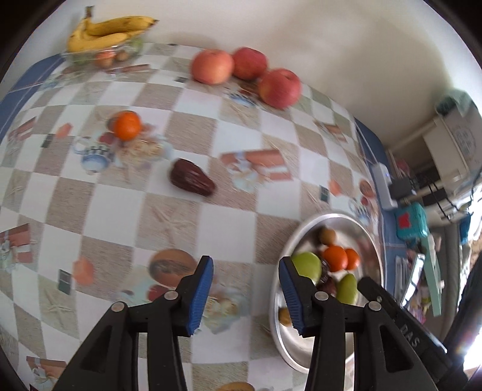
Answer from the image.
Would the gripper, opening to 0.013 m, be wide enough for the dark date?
nope

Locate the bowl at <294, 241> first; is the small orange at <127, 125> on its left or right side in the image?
left

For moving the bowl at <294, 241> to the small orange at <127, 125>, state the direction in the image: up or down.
up

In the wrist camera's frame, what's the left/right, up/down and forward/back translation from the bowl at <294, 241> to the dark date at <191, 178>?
left 0.108 m / up 0.066 m / back 0.015 m

